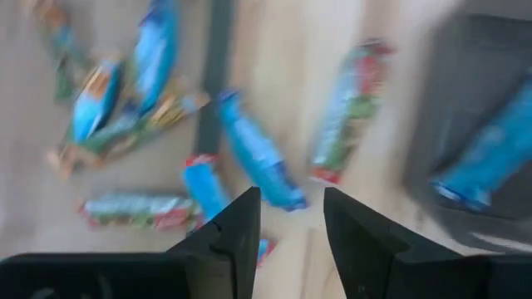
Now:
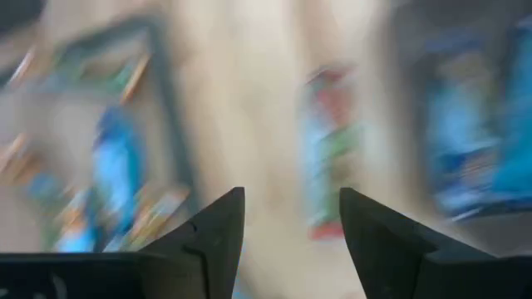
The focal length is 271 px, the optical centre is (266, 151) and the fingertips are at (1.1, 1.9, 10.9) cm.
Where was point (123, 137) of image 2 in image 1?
[165, 26]
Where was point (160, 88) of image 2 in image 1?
out of view
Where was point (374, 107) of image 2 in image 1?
[400, 91]
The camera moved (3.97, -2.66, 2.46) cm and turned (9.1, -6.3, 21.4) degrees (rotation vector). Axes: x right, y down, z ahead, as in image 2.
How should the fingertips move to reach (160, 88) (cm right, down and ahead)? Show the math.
Same point in image 1: out of view, so can't triangulate
Depth ≈ 26.3 cm
Right of the camera = (x − centre x) × depth / focal length = (160 − 266) × 26.3 / 271 = -10.3 cm
Down from the camera = (y − centre y) × depth / focal length = (88 − 151) × 26.3 / 271 = -6.1 cm
From the fingertips = (right, down, depth) − fingertips = (-10.3, -6.1, 26.3) − (1.1, 1.9, 10.9) = (-11.4, -8.0, 15.4) cm
Would closing now pinch that exact spot? no
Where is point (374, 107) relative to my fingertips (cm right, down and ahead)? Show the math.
Same point in image 1: (400, 91)
Lens distortion: small
With the camera's turn undone = (400, 91) rotated by (-9.1, 6.3, -21.4) degrees = (408, 81)
Disparity in x = 408 − 374 = 34 px
Pixels from centre = 408 − 266 = 142 px
Depth = (focal length × move right − pixels from centre × move ahead) / disparity = (271 × 3.97 − 142 × 2.46) / 34 = (1075.87 − 349.32) / 34 = 726.55 / 34 = 21.4 cm
Right of the camera = (x − centre x) × depth / focal length = (374 − 266) × 21.4 / 271 = 8.5 cm
Down from the camera = (y − centre y) × depth / focal length = (107 − 151) × 21.4 / 271 = -3.5 cm
From the fingertips = (right, down, depth) − fingertips = (8.5, -3.5, 21.4) − (1.1, 1.9, 10.9) = (7.4, -5.4, 10.5) cm
Would closing now pinch that exact spot? no
